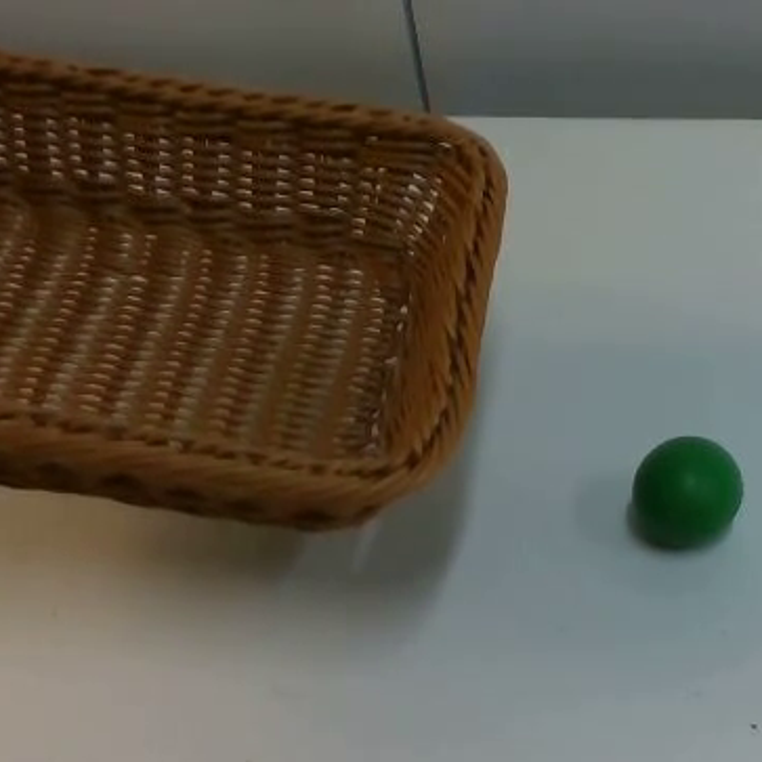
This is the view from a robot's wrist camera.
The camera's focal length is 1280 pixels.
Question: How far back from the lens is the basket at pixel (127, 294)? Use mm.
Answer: The basket at pixel (127, 294) sits about 600 mm away.

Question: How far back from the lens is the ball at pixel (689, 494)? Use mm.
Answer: The ball at pixel (689, 494) sits about 497 mm away.

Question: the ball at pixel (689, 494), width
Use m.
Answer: 0.04 m

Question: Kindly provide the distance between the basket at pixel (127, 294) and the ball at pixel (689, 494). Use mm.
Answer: That's roughly 284 mm.

